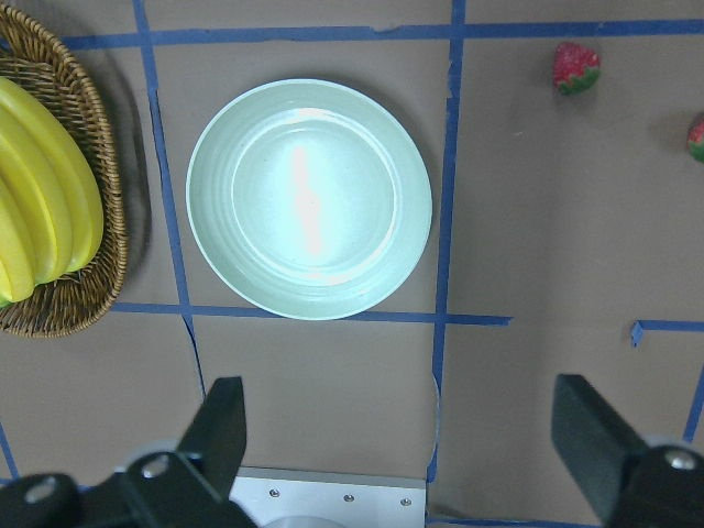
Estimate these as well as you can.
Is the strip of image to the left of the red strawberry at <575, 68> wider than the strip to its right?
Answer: yes
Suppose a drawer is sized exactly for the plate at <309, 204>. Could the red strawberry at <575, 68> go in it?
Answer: yes
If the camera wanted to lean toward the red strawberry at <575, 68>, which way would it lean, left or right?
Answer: right
